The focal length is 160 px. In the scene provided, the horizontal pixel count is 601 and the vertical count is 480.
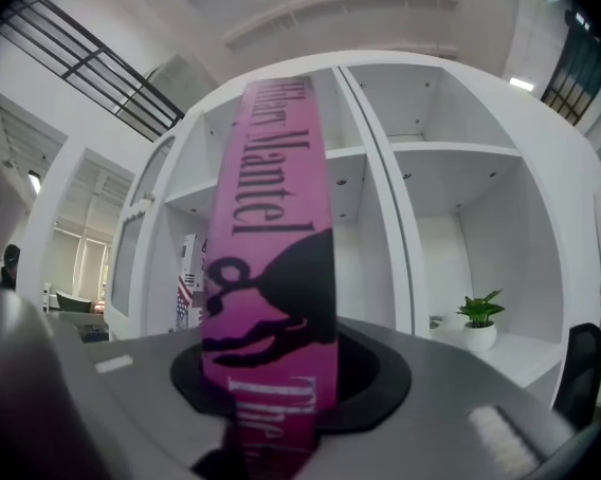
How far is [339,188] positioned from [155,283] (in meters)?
0.383

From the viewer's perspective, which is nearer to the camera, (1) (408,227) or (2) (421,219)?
(1) (408,227)

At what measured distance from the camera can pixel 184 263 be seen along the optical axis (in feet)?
0.975

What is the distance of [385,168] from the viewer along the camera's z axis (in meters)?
0.169

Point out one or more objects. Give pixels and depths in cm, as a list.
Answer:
- divider (380, 204): 16.1 cm

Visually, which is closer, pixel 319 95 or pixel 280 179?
pixel 280 179

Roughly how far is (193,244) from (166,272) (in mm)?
81

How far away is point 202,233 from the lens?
0.353 m

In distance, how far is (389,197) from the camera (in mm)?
157

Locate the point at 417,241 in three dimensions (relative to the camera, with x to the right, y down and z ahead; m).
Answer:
(0.115, 0.002, 0.139)

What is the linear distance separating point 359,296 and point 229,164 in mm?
367

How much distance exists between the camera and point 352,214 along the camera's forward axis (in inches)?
13.57

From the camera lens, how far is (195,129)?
0.334 m

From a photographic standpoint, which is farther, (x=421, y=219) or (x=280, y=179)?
(x=421, y=219)

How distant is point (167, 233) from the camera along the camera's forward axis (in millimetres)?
273

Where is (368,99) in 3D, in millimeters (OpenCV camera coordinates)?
(185, -367, 323)

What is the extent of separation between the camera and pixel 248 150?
0.269 feet

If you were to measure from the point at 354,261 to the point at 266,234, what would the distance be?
0.343m
